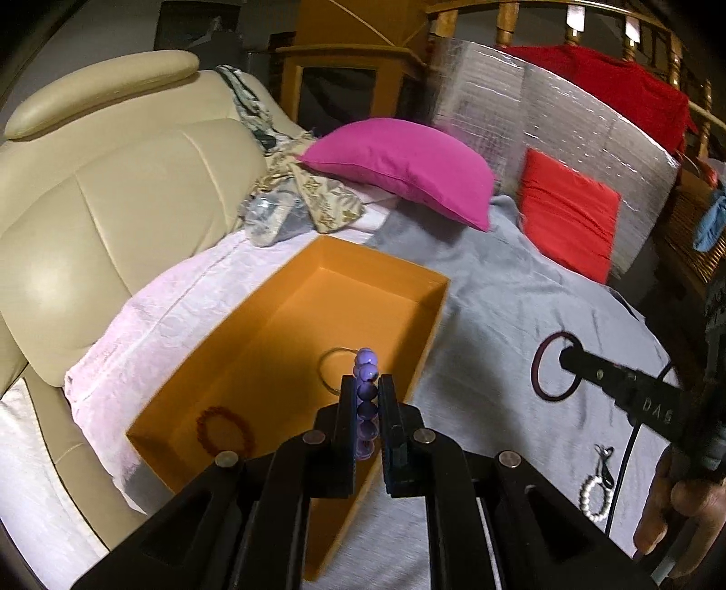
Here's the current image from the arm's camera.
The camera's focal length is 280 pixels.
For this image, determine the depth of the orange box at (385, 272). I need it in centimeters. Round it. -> I'd say 39 centimeters.
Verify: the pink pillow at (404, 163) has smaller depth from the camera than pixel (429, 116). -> yes
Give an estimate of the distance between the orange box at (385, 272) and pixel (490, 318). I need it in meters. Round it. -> Best guess: 0.18 meters.
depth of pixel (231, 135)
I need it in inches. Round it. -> I'd say 19 inches.
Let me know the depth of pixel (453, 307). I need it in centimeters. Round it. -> It's about 41 centimeters away.
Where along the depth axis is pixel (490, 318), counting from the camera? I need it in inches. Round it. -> Roughly 16 inches from the viewpoint.
